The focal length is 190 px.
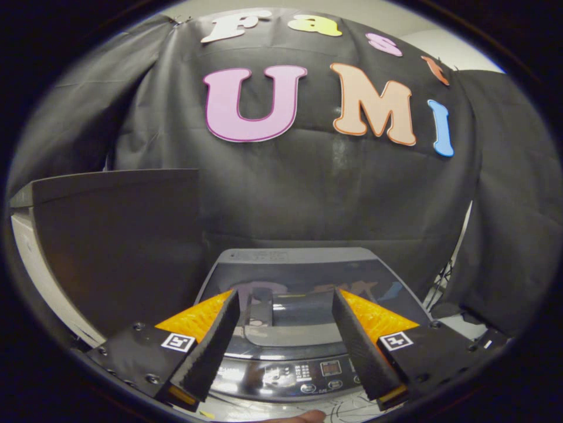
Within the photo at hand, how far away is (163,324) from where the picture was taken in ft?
0.241

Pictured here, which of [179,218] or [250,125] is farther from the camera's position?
[250,125]

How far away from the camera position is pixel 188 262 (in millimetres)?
290

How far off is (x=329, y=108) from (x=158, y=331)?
2.049 ft

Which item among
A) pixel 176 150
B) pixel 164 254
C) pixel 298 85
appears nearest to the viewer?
pixel 164 254

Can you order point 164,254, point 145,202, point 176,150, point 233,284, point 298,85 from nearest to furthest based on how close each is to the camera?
point 145,202 < point 164,254 < point 233,284 < point 298,85 < point 176,150

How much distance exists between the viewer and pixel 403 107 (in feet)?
1.563

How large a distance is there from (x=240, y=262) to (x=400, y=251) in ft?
1.992

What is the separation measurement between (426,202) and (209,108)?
847 millimetres

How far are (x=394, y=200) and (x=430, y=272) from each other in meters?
0.531

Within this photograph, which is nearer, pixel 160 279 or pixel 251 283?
pixel 160 279

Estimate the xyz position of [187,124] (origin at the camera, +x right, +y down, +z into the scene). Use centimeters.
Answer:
(-29.4, -31.0, 48.8)

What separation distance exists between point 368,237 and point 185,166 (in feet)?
2.135

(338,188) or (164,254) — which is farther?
(338,188)

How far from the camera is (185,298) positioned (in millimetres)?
250

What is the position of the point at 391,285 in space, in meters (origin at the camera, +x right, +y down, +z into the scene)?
(0.199, 0.152, 0.283)

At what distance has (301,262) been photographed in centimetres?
38.4

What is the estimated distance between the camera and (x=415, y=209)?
23.38 inches

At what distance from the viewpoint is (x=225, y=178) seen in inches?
21.24

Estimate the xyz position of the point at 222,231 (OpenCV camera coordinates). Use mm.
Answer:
(-186, 72, 584)

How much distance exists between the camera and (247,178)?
0.541 m

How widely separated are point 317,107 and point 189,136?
0.393m

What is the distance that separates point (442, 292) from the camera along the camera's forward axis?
91.2cm
